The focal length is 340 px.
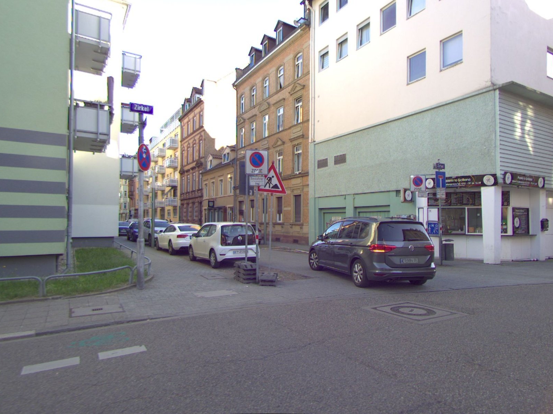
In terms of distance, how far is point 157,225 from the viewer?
2071cm

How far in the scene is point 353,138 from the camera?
1894 cm

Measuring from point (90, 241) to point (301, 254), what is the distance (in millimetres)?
10492

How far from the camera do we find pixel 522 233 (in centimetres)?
1468

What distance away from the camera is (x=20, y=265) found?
7.83m

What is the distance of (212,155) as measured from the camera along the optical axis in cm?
3822

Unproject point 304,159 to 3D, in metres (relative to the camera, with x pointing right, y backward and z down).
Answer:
(1.85, -22.83, -3.07)

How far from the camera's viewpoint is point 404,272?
7278 millimetres

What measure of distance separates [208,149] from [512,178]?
109ft

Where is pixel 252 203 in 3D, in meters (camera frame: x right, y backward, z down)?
(-2.14, -29.54, -0.34)

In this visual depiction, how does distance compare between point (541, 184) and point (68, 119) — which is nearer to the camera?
point (68, 119)

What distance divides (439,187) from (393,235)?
623 cm

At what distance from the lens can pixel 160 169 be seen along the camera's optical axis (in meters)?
56.1

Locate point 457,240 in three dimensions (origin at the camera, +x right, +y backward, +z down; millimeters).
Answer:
(7732, -14670, 1403)

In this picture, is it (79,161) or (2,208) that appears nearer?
(2,208)

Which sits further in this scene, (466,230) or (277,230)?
(277,230)

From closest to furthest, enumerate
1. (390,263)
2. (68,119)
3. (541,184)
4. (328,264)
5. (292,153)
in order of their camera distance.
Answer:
(390,263), (68,119), (328,264), (541,184), (292,153)

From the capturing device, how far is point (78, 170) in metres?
16.5

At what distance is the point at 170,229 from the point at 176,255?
186 centimetres

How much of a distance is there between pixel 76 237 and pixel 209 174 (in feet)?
73.3

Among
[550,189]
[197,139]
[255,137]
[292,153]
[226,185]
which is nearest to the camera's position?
[550,189]

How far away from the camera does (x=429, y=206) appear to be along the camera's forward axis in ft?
49.6

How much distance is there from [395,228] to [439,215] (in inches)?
343
